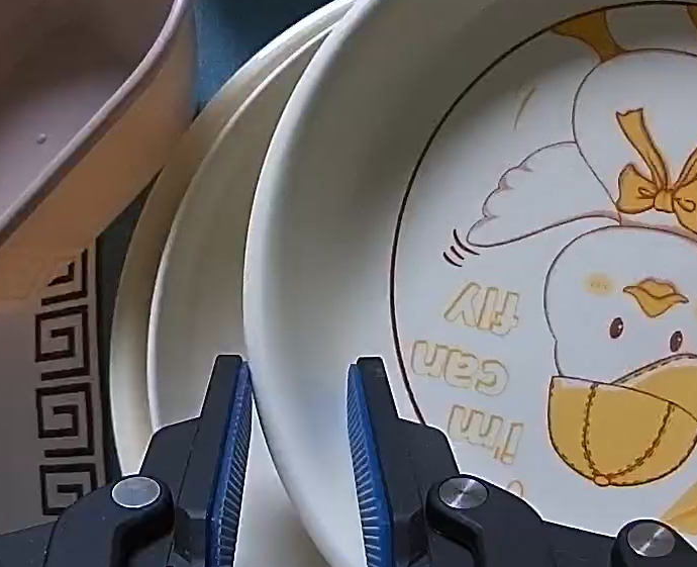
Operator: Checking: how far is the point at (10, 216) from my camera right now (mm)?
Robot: Roughly 117 millimetres.
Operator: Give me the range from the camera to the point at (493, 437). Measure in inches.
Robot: Roughly 5.3 inches.
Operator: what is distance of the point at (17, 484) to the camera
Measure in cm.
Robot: Roughly 16.8 centimetres.
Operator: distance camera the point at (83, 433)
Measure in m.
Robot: Roughly 0.169 metres.
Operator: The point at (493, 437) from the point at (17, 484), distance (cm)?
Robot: Roughly 14.2 centimetres.
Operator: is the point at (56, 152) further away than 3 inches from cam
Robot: Yes.
